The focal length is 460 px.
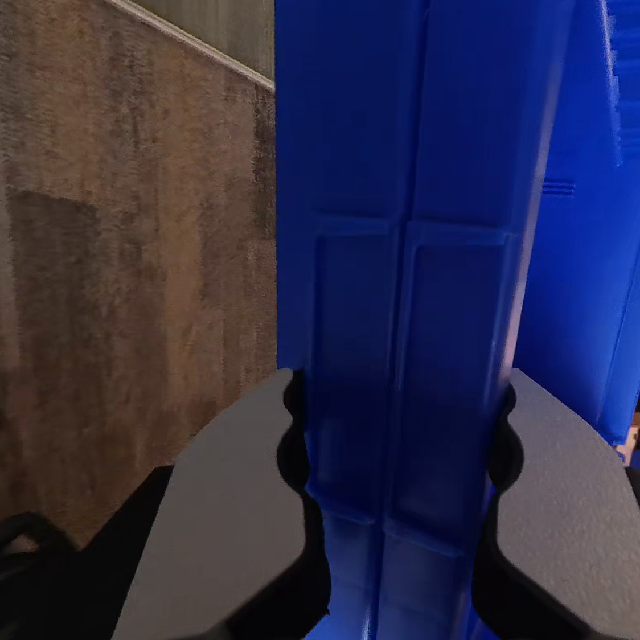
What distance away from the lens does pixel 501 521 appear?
0.069 metres

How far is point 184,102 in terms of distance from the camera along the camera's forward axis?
1.422 meters

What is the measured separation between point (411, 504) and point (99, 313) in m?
1.283

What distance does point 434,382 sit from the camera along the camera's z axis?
0.343 ft

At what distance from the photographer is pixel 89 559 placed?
0.242 ft

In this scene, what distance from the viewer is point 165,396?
4.565 ft

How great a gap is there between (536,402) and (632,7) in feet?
0.356

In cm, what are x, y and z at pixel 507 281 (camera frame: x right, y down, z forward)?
(4.0, -0.8, 9.4)

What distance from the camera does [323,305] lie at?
12.0 centimetres

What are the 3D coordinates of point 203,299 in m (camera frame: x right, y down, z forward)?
(-0.325, -0.038, 1.468)

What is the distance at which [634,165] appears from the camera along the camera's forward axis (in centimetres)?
27.1

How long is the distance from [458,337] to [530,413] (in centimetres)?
2.4

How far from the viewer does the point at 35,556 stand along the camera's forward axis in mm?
750

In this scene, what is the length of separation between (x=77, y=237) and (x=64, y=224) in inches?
1.37

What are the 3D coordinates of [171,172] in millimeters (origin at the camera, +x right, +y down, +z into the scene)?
(-370, -363, 1397)

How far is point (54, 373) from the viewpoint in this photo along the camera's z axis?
3.935 ft
